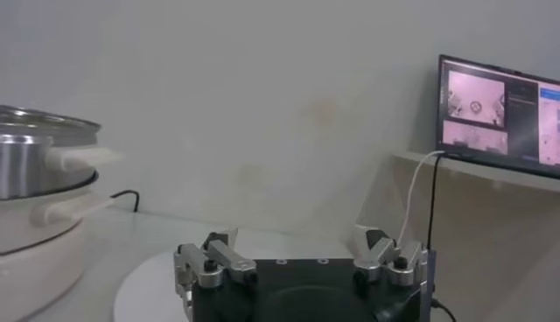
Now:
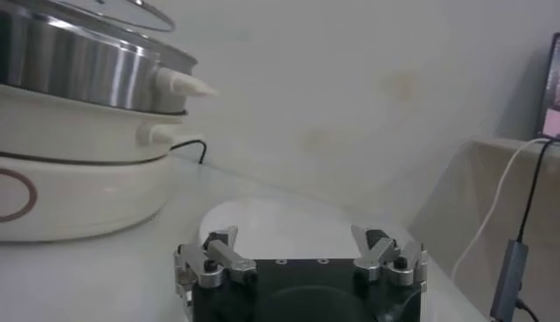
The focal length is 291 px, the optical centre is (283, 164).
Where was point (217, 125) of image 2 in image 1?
[148, 171]
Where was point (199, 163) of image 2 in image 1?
[134, 211]
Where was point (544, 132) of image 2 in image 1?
[444, 141]
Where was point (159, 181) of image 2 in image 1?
[72, 253]
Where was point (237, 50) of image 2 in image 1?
[159, 96]
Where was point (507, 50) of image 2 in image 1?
[405, 72]
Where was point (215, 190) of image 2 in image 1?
[148, 241]
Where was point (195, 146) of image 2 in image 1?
[127, 196]
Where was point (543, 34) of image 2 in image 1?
[431, 57]
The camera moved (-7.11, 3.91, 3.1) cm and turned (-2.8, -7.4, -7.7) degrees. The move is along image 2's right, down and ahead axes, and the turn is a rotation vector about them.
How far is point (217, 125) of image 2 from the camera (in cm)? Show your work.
In image 1: (148, 171)
Lens distortion: small
With the camera's turn undone = (148, 171) rotated by (2.8, 7.4, 7.7) degrees = (192, 142)
Disparity in x = 192 − 217 = -25 px
Pixels from centre = 192 − 283 = -91 px
Depth = (focal length × move right − pixels from centre × move ahead) ÷ disparity = (291 × (-7.11) − (-91) × 3.1) ÷ (-25) = (-2069.01 − (-282.1)) ÷ (-25) = -1786.91 ÷ (-25) = 71.5 cm
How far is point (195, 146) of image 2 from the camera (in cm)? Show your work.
In image 1: (127, 196)
Lens distortion: small
With the camera's turn undone = (127, 196) rotated by (2.8, 7.4, 7.7) degrees = (171, 163)
Disparity in x = 171 − 195 = -24 px
Pixels from centre = 171 − 283 = -112 px
Depth = (focal length × move right − pixels from centre × move ahead) ÷ disparity = (291 × (-7.11) − (-112) × 3.1) ÷ (-24) = (-2069.01 − (-347.2)) ÷ (-24) = -1721.81 ÷ (-24) = 71.7 cm
